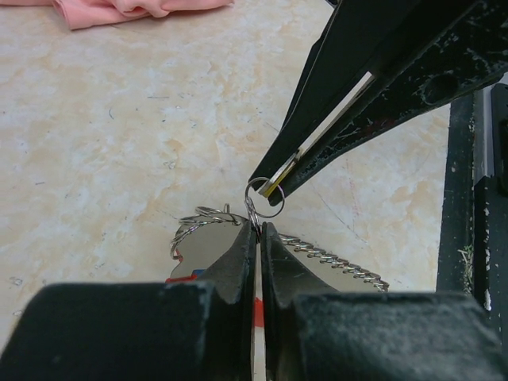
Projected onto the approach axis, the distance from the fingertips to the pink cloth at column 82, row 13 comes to 35.6 centimetres.
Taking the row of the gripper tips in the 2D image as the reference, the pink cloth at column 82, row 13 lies above it.
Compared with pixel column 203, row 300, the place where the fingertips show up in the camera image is higher.
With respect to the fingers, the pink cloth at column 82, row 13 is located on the left.
